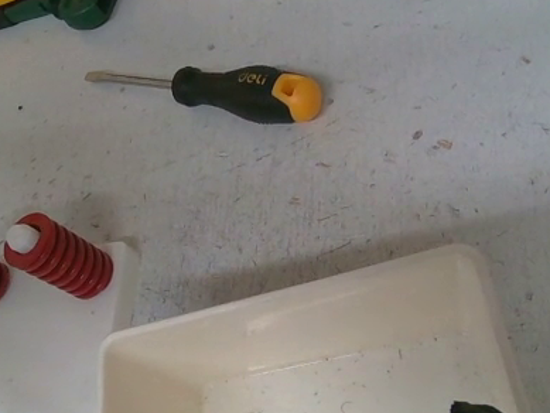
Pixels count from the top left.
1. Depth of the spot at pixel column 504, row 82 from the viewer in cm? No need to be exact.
The camera is 28 cm from the spot at pixel column 504, row 82.
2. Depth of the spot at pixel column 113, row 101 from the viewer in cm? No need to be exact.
The camera is 38 cm from the spot at pixel column 113, row 101.
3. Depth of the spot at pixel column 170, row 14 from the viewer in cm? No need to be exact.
The camera is 40 cm from the spot at pixel column 170, row 14.
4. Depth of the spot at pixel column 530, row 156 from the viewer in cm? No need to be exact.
The camera is 26 cm from the spot at pixel column 530, row 156.
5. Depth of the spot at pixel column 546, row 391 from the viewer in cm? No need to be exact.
The camera is 21 cm from the spot at pixel column 546, row 391.
